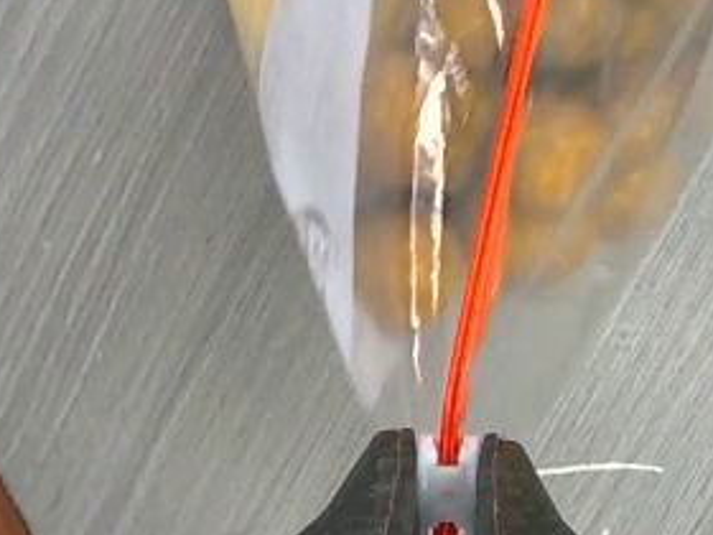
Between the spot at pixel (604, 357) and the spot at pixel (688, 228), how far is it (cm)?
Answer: approx. 5.5 centimeters
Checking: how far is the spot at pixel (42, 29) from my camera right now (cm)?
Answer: approx. 35.9 centimeters
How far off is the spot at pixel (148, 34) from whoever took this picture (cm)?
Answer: approx. 35.7 centimeters
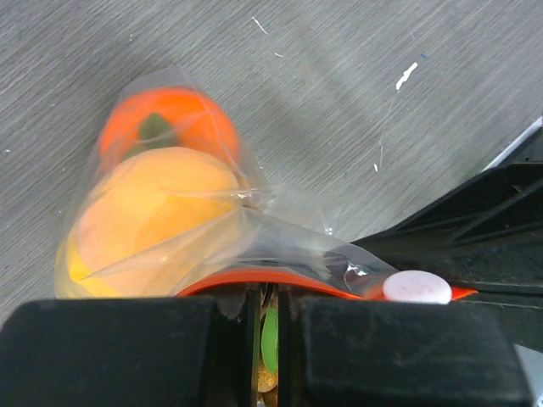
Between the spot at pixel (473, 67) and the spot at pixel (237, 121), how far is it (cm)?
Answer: approx. 25.8 centimeters
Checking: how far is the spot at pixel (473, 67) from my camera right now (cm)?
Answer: approx. 34.2 centimeters
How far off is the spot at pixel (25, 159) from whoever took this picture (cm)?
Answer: approx. 23.5 centimeters
